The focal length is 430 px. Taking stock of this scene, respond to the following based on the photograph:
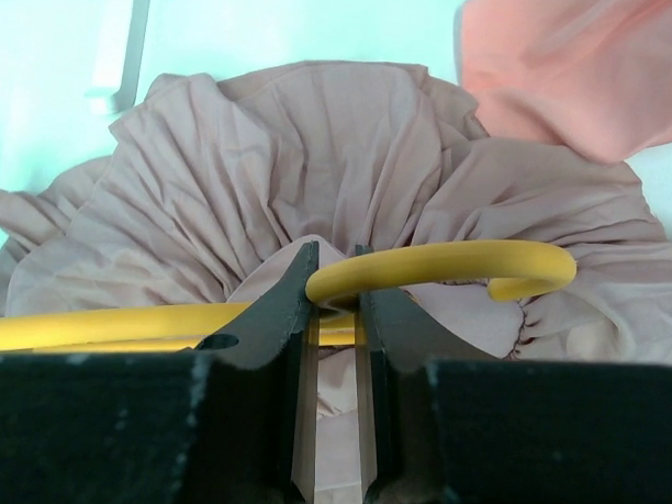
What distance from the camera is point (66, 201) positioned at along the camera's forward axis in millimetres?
349

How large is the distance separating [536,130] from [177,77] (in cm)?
31.8

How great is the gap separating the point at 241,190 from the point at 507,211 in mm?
197

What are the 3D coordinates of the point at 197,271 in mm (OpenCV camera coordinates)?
(-100, 14, 308)

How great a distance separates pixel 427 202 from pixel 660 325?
0.601ft

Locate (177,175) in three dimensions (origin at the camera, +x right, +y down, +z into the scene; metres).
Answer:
(-0.128, -0.063, 0.348)

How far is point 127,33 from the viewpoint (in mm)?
399

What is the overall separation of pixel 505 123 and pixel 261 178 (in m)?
0.19

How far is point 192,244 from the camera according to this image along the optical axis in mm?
315

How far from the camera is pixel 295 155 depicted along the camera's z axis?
0.33 meters

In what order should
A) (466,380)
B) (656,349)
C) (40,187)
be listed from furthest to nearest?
(40,187) → (656,349) → (466,380)

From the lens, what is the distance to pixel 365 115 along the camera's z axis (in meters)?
0.36

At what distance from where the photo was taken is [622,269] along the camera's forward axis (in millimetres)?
300

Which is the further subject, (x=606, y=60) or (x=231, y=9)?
(x=231, y=9)

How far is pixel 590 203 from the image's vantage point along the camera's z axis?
0.30 metres

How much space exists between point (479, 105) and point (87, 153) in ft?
1.17

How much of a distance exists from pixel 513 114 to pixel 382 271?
0.940ft

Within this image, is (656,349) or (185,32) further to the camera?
(185,32)

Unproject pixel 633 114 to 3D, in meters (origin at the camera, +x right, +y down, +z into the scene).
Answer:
(0.214, -0.099, 0.302)

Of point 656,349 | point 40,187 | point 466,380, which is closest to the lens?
point 466,380

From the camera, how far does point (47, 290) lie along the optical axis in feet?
1.01

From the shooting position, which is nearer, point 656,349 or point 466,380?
point 466,380

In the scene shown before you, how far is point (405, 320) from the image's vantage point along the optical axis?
8.7 centimetres
